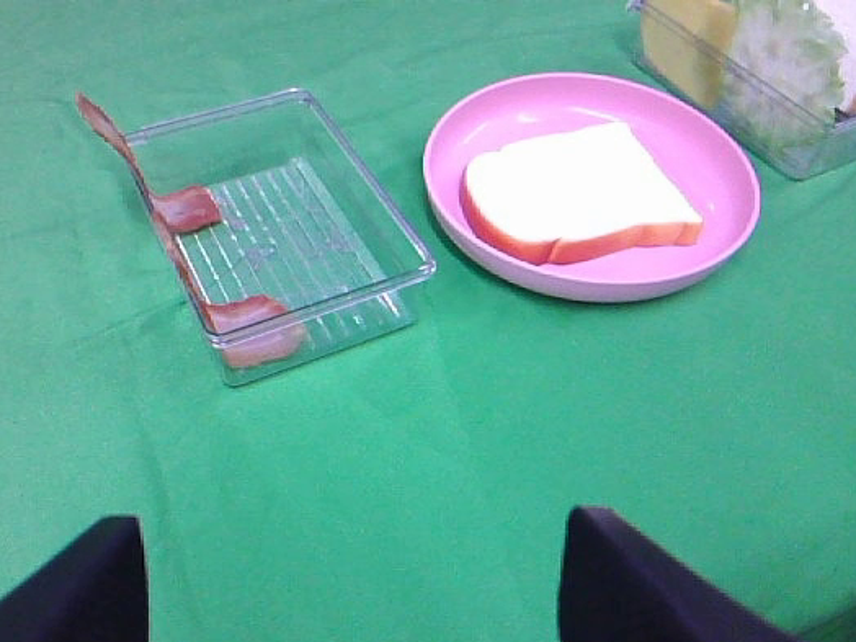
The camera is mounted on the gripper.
> Before I do anything, I need to know how wide the bread slice seen at (579, 195) is. Use centimeters. Just the number.
13.2
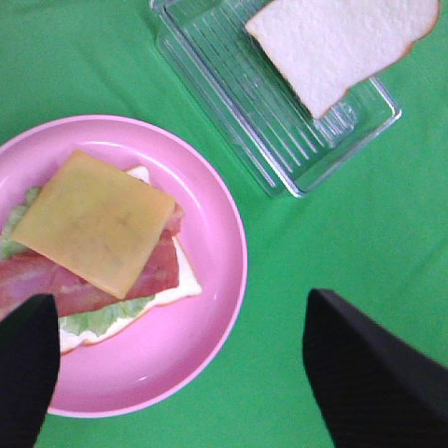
> Before I do anything, I need to know how wide the thin yellow cheese square is. Use centimeters. Just the number.
8.7
